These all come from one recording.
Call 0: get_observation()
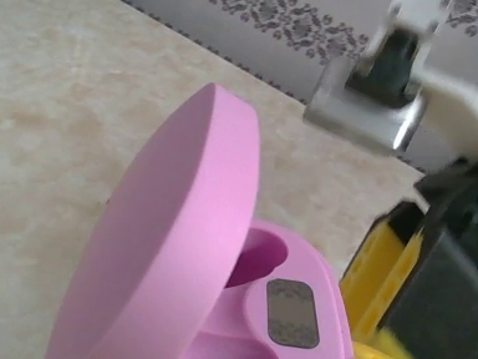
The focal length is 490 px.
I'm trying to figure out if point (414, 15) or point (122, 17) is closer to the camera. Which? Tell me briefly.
The nearer one is point (414, 15).
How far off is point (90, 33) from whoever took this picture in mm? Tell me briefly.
The camera is 655 mm from point (90, 33).
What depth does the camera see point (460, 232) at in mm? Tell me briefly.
Somewhere near 155 mm.
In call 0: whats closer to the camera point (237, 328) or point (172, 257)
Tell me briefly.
Going with point (172, 257).
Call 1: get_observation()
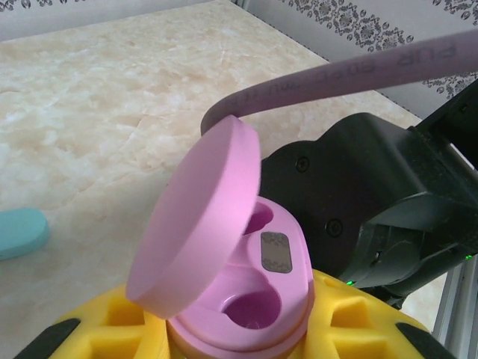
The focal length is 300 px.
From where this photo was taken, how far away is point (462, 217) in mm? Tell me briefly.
The camera is 106 mm from point (462, 217).
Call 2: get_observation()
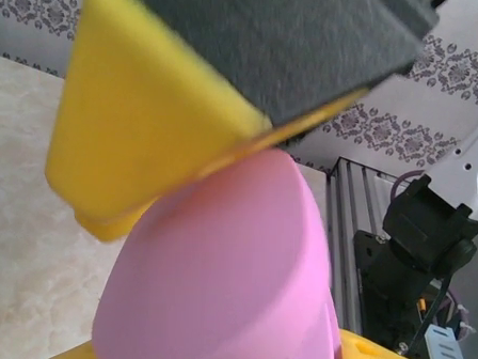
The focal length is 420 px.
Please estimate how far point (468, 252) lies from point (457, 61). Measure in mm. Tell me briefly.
Somewhere around 379 mm.
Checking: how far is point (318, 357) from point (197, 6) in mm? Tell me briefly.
Just about 61 mm.
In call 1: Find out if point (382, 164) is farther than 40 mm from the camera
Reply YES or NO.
YES
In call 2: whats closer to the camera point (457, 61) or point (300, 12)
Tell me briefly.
Point (300, 12).
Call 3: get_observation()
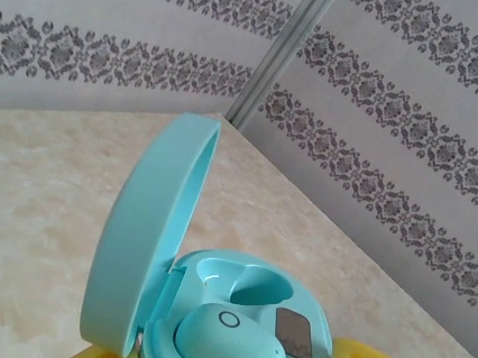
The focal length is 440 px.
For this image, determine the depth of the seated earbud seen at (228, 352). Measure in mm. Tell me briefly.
Around 75 mm.
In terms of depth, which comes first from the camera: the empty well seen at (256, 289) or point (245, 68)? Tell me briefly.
I'd say the empty well seen at (256, 289).
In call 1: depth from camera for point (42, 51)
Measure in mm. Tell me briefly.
Estimated at 459 mm.
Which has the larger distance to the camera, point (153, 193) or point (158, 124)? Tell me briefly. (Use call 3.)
That would be point (158, 124).
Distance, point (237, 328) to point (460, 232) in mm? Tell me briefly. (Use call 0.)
I'd say 104 mm.
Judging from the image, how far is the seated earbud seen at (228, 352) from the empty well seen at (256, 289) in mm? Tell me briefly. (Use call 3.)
It's about 39 mm.
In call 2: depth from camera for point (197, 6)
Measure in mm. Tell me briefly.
65 mm.
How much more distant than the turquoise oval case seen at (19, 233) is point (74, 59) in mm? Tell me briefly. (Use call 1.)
Point (74, 59) is farther by 206 mm.
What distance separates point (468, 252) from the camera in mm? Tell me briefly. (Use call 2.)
Around 403 mm.
